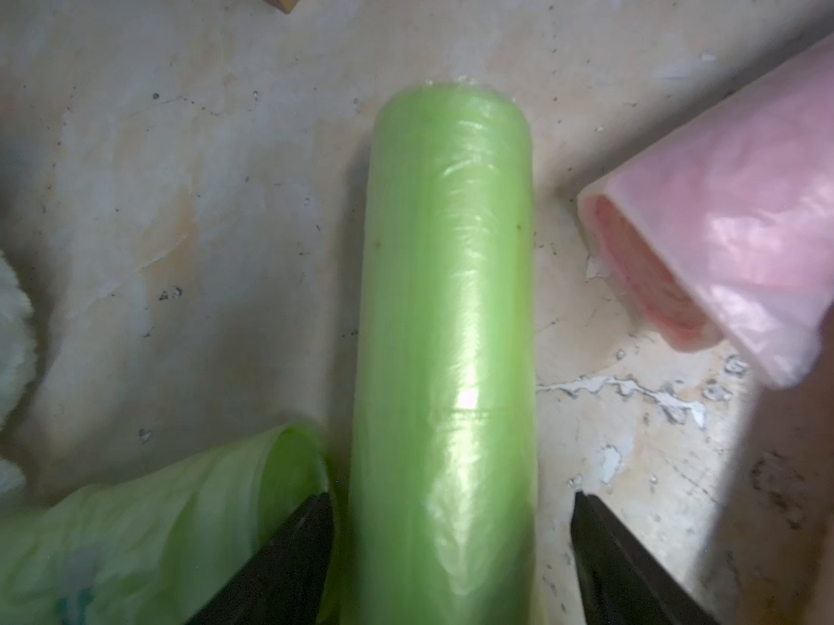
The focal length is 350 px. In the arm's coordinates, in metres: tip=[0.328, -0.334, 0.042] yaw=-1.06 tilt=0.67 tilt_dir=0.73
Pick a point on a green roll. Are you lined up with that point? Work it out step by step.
Green roll: pixel (444, 271)
Where the gripper would land if lowered vertically: (458, 513)
Error right in the image ≈ 0.000 m
Error up in the image ≈ 0.057 m
Image right, in the arm's axes = (cos(yaw), sin(yaw)) = (cos(-1.06), sin(-1.06)) = (0.489, -0.872)
Image up, in the arm's axes = (-sin(yaw), cos(yaw)) = (0.872, 0.489)
Move = error right × image right + error up × image up = 0.000 × (0.489, -0.872) + 0.057 × (0.872, 0.489) = (0.050, 0.028) m
Target = tip + move = (0.328, -0.334) + (0.050, 0.028) = (0.378, -0.306) m
Length of the move = √(0.050² + 0.028²) = 0.057 m
Lined up (within 0.02 m)? 0.057 ≥ 0.02, so no
